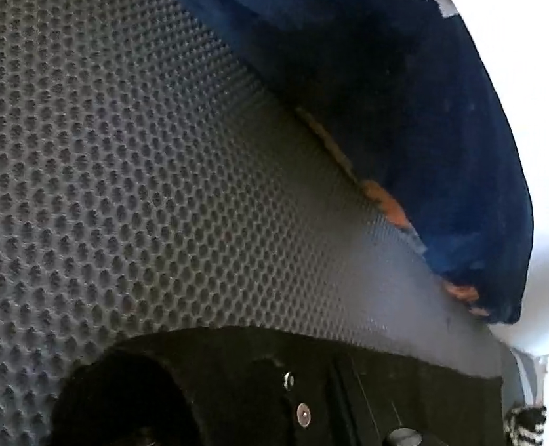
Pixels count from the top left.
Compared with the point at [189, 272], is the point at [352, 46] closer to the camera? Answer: No.
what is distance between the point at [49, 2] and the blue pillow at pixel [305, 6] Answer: 9.5 cm.
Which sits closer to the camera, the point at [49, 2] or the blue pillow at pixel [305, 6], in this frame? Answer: The point at [49, 2].
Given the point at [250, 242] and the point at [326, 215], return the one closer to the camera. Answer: The point at [250, 242].
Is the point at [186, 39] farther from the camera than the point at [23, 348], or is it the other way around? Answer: The point at [186, 39].
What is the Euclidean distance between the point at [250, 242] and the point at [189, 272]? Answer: 3.5 cm.
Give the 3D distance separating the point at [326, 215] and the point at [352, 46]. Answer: 9.0 cm.
